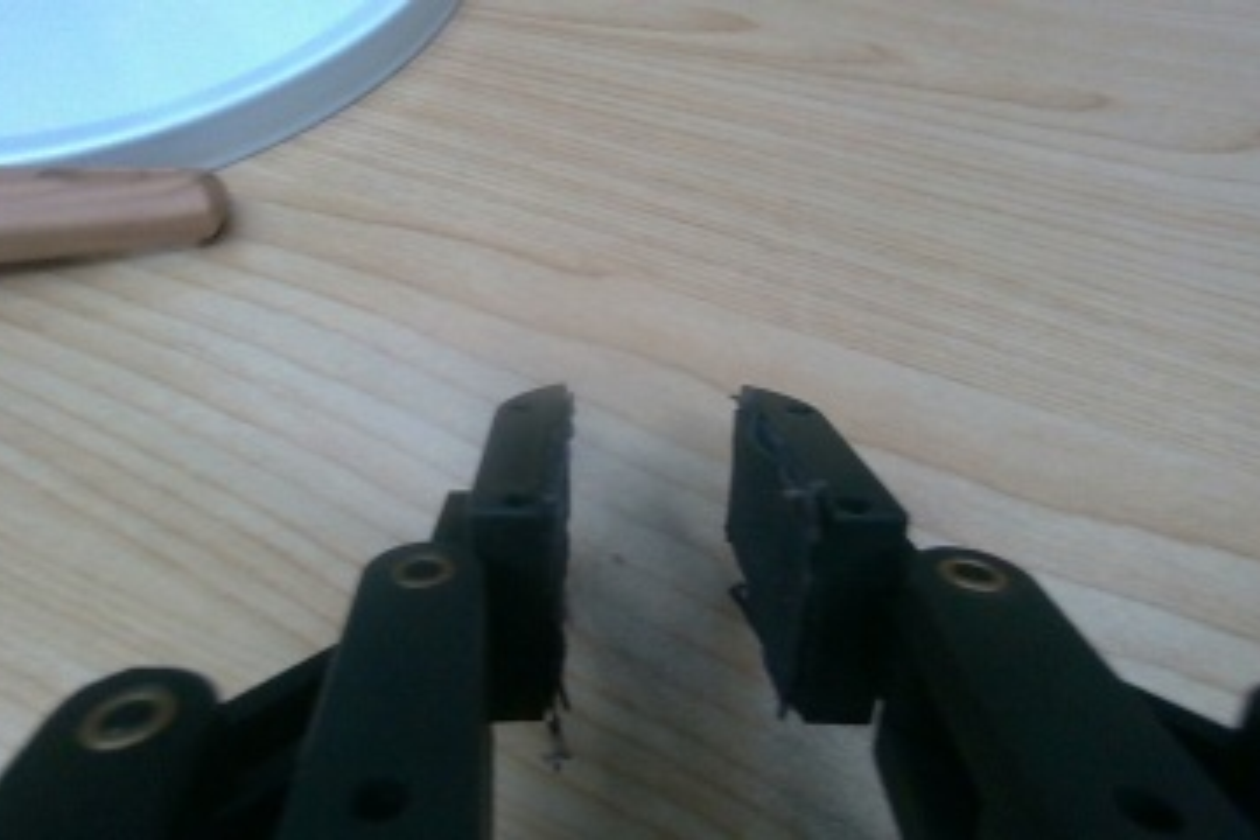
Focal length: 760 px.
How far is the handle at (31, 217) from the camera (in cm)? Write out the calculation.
Physical span ≈ 1.7 cm
Edge pixels: (31, 169), (31, 260)
Span in the image = 260 - 169 = 91 px
Distance = focal length × physical span / span in the image = 760 × 1.7 / 91 = 14.2 cm
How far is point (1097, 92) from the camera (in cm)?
17.6
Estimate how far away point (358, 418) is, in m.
0.131
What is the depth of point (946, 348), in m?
0.137
